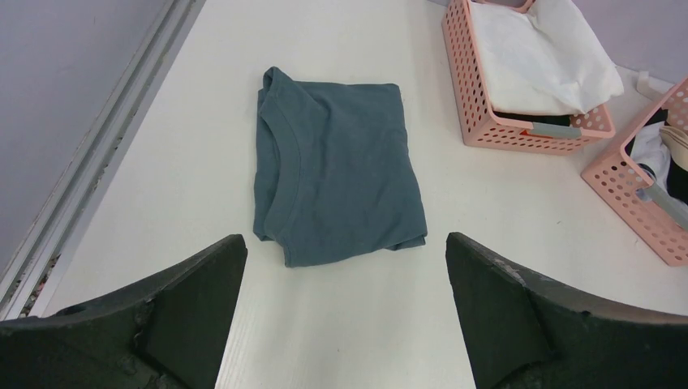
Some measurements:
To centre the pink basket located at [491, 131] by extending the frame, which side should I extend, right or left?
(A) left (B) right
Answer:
B
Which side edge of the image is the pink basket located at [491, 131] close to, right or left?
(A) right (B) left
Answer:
A
